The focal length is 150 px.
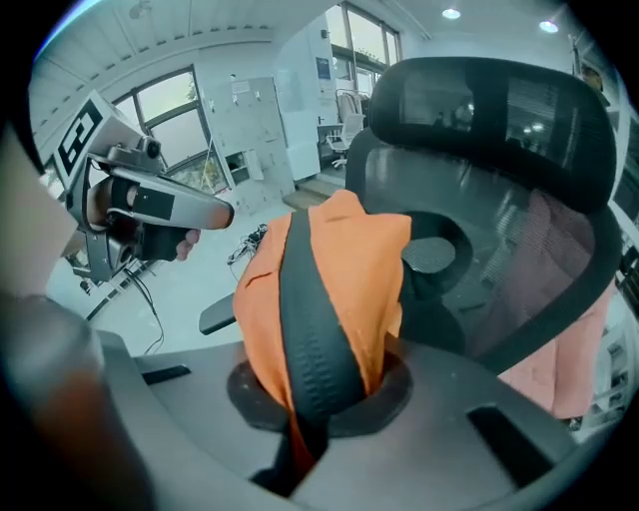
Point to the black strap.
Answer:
[312, 329]

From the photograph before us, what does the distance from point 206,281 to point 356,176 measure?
161.1 cm

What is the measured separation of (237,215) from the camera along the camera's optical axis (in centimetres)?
209.2

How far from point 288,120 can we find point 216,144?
1014 mm

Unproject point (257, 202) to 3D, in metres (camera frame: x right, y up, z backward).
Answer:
(-0.969, 0.732, -2.059)

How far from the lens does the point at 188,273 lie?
1354 mm

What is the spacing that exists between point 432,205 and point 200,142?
3.067 metres

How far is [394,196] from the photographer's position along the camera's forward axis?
0.276 meters

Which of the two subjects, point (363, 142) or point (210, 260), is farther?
point (210, 260)

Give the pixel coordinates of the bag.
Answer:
(334,288)

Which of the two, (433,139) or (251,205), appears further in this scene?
(251,205)

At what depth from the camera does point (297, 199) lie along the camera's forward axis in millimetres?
2118

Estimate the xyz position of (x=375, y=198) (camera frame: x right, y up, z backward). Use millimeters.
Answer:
(116, 117, -309)

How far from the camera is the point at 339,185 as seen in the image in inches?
81.10

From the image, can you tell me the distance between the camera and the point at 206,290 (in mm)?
1179

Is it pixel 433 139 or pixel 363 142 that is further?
pixel 363 142

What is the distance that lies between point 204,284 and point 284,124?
2227 mm

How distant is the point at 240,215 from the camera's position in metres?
2.087

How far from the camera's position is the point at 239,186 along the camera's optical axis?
5.881 feet
